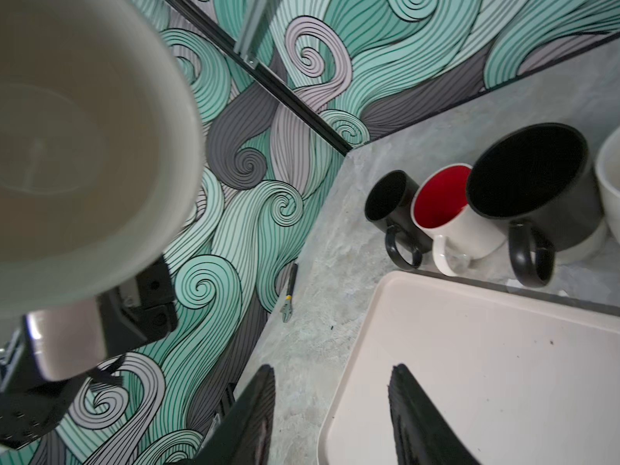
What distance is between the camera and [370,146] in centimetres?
69.7

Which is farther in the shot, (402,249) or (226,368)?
(226,368)

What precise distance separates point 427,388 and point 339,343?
7.02 inches

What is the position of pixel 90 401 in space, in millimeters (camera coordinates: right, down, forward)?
(-473, 342, 614)

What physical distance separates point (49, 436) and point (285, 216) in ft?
2.19

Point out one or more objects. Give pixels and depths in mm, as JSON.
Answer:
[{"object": "beige tray", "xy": [512, 363], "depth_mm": 229}]

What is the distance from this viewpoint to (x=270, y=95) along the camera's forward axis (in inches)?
30.17

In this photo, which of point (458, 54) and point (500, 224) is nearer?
point (500, 224)

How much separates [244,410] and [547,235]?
0.25 meters

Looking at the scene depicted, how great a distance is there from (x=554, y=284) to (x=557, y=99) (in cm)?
24.1

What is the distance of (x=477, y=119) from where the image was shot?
1.359ft

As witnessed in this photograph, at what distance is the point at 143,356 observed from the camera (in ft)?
2.14

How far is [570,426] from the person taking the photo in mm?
183

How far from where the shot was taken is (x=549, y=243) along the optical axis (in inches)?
8.08

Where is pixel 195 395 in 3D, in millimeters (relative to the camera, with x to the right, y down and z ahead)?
(-288, 388, 699)

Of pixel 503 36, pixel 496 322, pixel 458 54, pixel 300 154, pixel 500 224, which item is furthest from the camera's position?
pixel 300 154

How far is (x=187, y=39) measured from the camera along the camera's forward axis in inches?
26.60

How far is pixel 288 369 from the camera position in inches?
20.94
